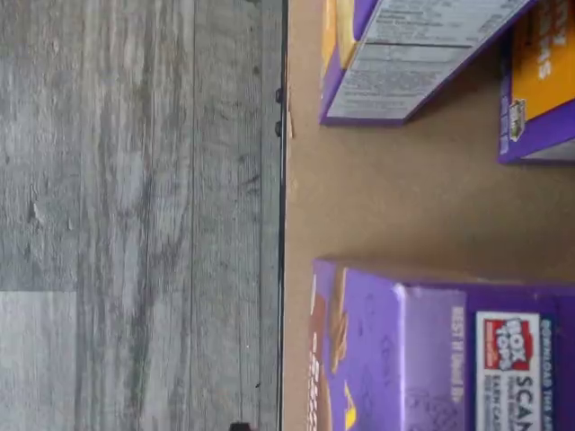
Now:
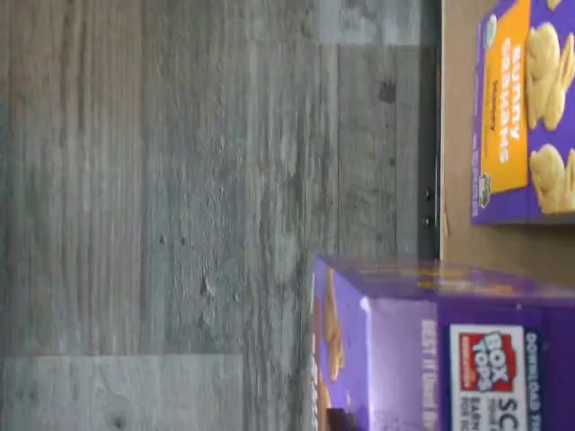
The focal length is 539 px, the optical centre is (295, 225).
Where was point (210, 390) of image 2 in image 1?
[38, 332]
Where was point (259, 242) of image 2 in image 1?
[98, 162]
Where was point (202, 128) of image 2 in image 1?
[33, 29]
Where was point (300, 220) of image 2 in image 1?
[148, 136]
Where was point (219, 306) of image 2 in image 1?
[49, 235]
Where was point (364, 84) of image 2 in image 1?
out of view
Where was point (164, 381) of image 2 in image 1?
out of view
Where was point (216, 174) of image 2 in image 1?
[48, 82]
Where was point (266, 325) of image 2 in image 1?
[105, 258]
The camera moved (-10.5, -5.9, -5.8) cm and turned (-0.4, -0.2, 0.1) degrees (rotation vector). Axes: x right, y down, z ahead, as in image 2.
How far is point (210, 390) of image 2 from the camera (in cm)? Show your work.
In image 1: (38, 332)
Lens distortion: small
With the camera's turn undone = (38, 332) rotated by (0.4, 0.2, -0.1) degrees = (41, 328)
Parallax in x = 41 - 210 = -169 px
Pixels from centre = 41 - 295 = -254 px
Depth = (focal length * move right - pixels from centre * move ahead) / parallax = (539 * (-10.5) - (-254) * (-5.8)) / (-169) = (-5659.5 - 1473.2) / (-169) = -7132.7 / (-169) = 42.2 cm
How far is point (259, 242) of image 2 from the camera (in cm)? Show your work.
In image 1: (98, 162)
Lens distortion: small
With the camera's turn undone = (98, 162) rotated by (0.4, 0.2, -0.1) degrees = (100, 159)
Parallax in x = 100 - 259 = -159 px
Pixels from centre = 100 - 295 = -195 px
Depth = (focal length * move right - pixels from centre * move ahead) / parallax = (539 * (-10.5) - (-195) * (-5.8)) / (-159) = (-5659.5 - 1131) / (-159) = -6790.5 / (-159) = 42.7 cm
